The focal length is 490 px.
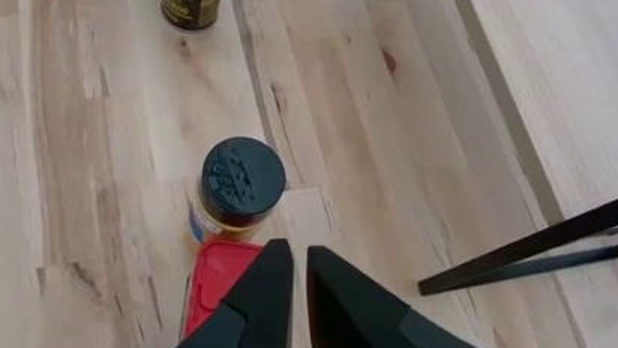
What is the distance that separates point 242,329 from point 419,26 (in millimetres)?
473

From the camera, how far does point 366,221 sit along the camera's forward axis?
1.289ft

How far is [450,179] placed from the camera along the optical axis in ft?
1.42

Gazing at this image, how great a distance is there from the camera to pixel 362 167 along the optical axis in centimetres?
41.1

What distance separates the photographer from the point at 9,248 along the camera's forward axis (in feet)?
0.99

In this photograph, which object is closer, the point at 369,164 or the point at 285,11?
the point at 369,164

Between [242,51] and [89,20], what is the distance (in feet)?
0.43

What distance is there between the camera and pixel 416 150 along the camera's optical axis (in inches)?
17.08

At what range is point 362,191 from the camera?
0.40 meters

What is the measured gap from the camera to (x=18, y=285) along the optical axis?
0.30 m

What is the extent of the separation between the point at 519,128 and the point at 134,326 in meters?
0.26

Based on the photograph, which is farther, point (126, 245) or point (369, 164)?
point (369, 164)

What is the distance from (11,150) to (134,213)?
0.10 m

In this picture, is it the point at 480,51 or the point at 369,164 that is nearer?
the point at 480,51

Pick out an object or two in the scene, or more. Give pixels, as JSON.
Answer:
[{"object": "red box", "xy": [219, 281]}]

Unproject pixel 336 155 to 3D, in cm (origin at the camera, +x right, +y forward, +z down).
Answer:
(2.2, 40.8, -1.5)

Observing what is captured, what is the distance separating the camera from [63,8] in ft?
1.26

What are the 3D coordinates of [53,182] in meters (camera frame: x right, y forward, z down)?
(-0.182, 0.328, 0.006)
